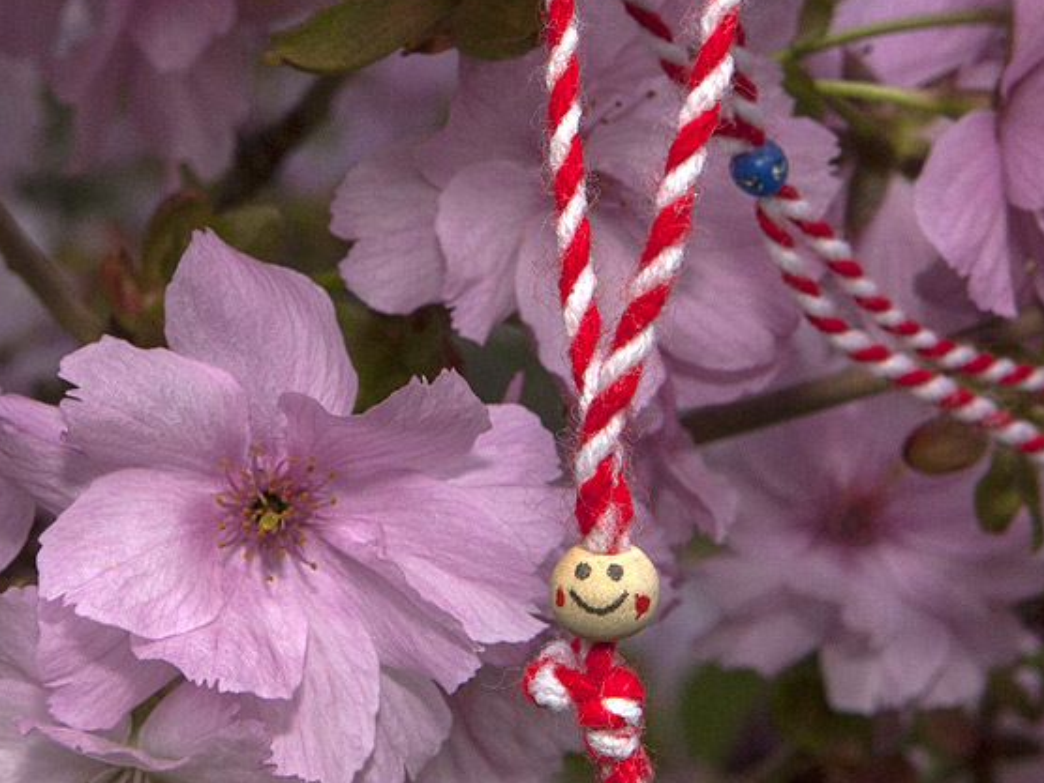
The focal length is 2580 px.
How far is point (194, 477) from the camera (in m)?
0.22
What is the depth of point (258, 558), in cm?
22.3
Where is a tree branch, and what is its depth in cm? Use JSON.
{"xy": [21, 250], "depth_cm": 24.5}
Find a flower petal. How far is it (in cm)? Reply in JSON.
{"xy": [258, 323], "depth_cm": 21.8}
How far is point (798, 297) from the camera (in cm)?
23.2
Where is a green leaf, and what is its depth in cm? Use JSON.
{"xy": [359, 32], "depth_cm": 22.8}
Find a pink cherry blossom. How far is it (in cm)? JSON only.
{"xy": [284, 511], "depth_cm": 22.4}
